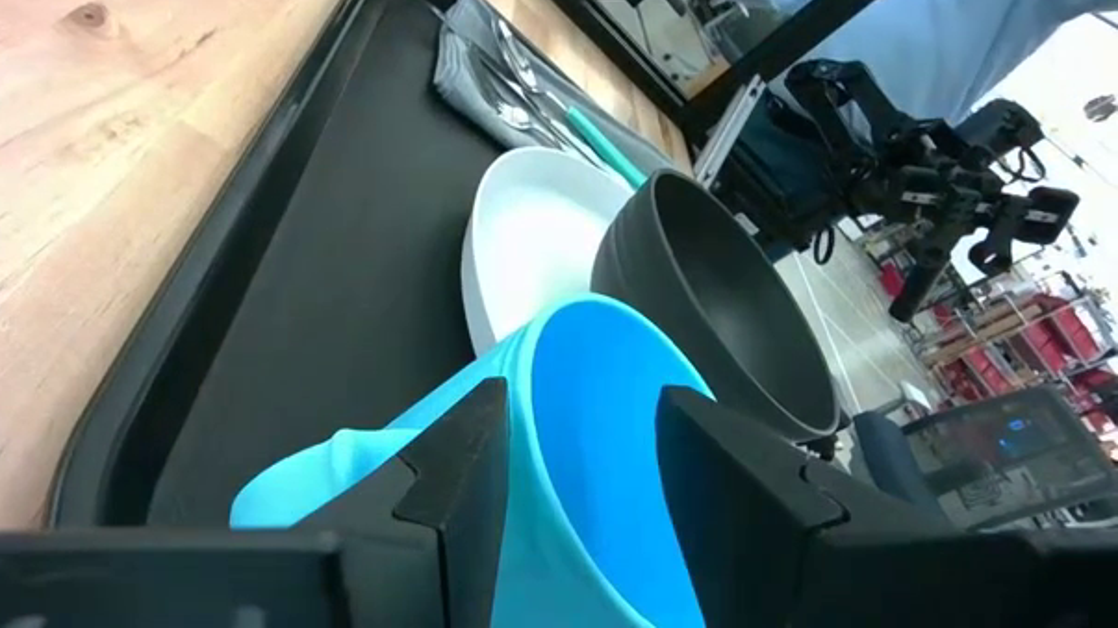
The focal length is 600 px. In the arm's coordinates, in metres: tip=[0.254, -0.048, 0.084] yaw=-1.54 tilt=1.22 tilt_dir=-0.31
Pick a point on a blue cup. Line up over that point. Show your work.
Blue cup: pixel (575, 554)
Spot straight below the gripper: (330, 543)
Gap right in the image: about 0.005 m
Gap up in the image: about -0.023 m
Image right, in the arm's axes = (cos(yaw), sin(yaw)) = (cos(-1.54), sin(-1.54)) = (0.031, -1.000)
Image up, in the arm's axes = (-sin(yaw), cos(yaw)) = (1.000, 0.031)
Move = gap right * image right + gap up * image up = 0.005 * (0.031, -1.000) + (-0.023) * (1.000, 0.031) = (-0.023, -0.006) m
Target = tip + move = (0.254, -0.048) + (-0.023, -0.006) = (0.231, -0.054) m
Distance to move = sqrt((-0.023)^2 + (-0.006)^2) = 0.024 m
Already lined up (within 0.02 m)? 0.024 >= 0.02, so no
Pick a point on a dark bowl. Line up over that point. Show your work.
Dark bowl: pixel (670, 282)
Spot straight below the gripper: (330, 543)
Gap right in the image: about 0.088 m
Gap up in the image: about 0.110 m
Image right, in the arm's axes = (cos(yaw), sin(yaw)) = (cos(-1.54), sin(-1.54)) = (0.031, -1.000)
Image up, in the arm's axes = (-sin(yaw), cos(yaw)) = (1.000, 0.031)
Move = gap right * image right + gap up * image up = 0.088 * (0.031, -1.000) + 0.110 * (1.000, 0.031) = (0.113, -0.085) m
Target = tip + move = (0.254, -0.048) + (0.113, -0.085) = (0.367, -0.133) m
Distance to move = sqrt(0.113^2 + (-0.085)^2) = 0.141 m
Already lined up (within 0.02 m)? 0.141 >= 0.02, so no
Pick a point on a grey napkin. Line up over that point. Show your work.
Grey napkin: pixel (470, 17)
Spot straight below the gripper: (330, 543)
Gap right in the image: about 0.001 m
Gap up in the image: about 0.293 m
Image right, in the arm's axes = (cos(yaw), sin(yaw)) = (cos(-1.54), sin(-1.54)) = (0.031, -1.000)
Image up, in the arm's axes = (-sin(yaw), cos(yaw)) = (1.000, 0.031)
Move = gap right * image right + gap up * image up = 0.001 * (0.031, -1.000) + 0.293 * (1.000, 0.031) = (0.293, 0.008) m
Target = tip + move = (0.254, -0.048) + (0.293, 0.008) = (0.547, -0.040) m
Distance to move = sqrt(0.293^2 + 0.008^2) = 0.293 m
Already lined up (within 0.02 m)? 0.293 >= 0.02, so no
